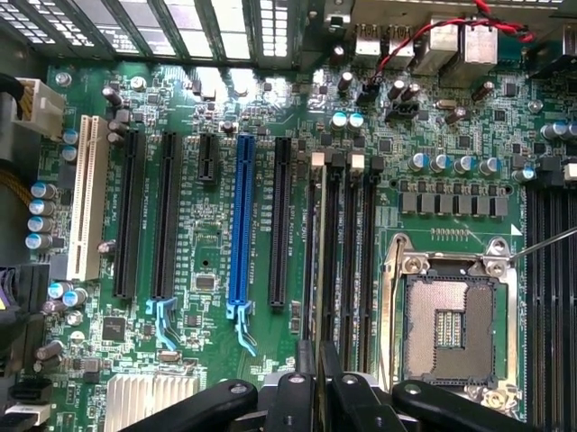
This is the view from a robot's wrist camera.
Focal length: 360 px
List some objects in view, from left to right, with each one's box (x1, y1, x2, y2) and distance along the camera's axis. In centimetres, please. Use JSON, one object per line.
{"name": "white power connector", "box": [12, 77, 66, 140], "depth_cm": 18.1}
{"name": "green motherboard", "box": [33, 63, 568, 431], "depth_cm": 20.2}
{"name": "white expansion slot", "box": [67, 115, 109, 281], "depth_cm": 18.3}
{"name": "silver heatsink", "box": [105, 374, 198, 432], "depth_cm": 18.1}
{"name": "black expansion slot", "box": [114, 130, 146, 300], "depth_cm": 19.1}
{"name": "black expansion slot", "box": [151, 132, 183, 300], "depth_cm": 19.4}
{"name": "black expansion slot", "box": [197, 133, 219, 185], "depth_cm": 19.1}
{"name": "blue expansion slot", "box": [226, 135, 256, 356], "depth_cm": 18.4}
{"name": "black expansion slot", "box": [269, 138, 291, 311], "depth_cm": 19.4}
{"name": "black memory slot", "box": [301, 180, 316, 340], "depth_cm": 19.3}
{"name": "black expansion slot", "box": [320, 153, 345, 341], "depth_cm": 18.6}
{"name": "black memory slot", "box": [339, 173, 358, 371], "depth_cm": 19.6}
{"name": "black expansion slot", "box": [357, 157, 384, 374], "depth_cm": 18.9}
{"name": "black expansion slot", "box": [527, 185, 577, 431], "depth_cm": 19.7}
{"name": "black memory slot", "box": [527, 190, 545, 426], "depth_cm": 19.4}

